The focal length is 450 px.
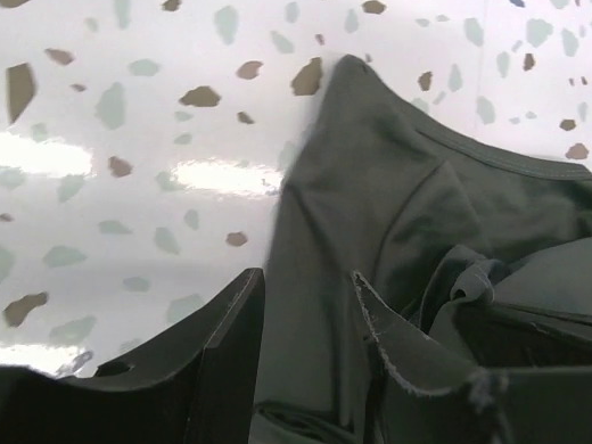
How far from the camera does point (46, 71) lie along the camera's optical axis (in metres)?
0.206

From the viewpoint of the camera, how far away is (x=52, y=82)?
0.677 feet

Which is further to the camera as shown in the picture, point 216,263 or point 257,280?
point 216,263

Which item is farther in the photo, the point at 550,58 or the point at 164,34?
the point at 550,58

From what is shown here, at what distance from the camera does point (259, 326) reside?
0.137m

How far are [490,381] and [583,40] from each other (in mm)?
348

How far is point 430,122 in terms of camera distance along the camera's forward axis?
258 millimetres

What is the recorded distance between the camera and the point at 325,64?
9.48 inches

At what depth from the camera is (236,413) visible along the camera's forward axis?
0.101 m

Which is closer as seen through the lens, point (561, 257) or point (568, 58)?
point (561, 257)

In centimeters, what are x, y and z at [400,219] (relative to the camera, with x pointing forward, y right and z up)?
(24.7, 5.9, 0.2)

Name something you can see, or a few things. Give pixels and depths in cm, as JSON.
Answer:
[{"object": "olive shirt", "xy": [411, 192], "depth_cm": 25.0}]

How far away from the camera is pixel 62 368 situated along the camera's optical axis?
0.211 m

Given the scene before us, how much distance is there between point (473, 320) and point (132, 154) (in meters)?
0.174

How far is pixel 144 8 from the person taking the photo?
0.215 meters

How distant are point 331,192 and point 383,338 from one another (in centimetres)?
15.5

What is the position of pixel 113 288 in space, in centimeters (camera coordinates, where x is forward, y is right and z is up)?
(21.6, -8.6, -3.1)

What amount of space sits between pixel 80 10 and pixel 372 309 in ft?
0.644
